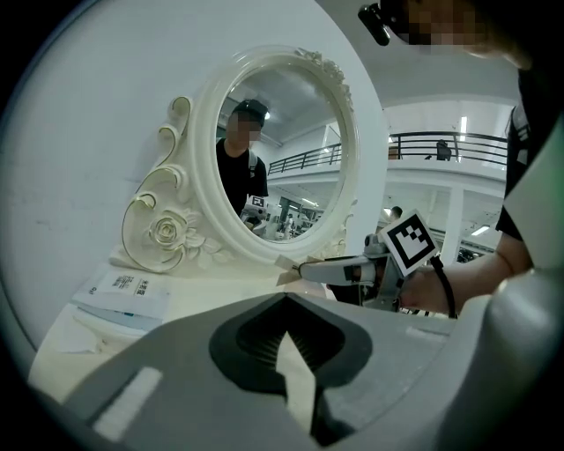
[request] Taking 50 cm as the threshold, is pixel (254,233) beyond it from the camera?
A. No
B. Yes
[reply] A
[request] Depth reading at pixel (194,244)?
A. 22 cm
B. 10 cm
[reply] A
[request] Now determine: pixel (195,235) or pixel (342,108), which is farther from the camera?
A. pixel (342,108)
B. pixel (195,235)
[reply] A
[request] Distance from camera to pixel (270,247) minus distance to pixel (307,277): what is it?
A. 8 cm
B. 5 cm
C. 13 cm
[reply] C
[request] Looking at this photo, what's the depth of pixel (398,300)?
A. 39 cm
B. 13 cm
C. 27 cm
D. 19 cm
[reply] B
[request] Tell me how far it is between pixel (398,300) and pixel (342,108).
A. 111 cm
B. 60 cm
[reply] B
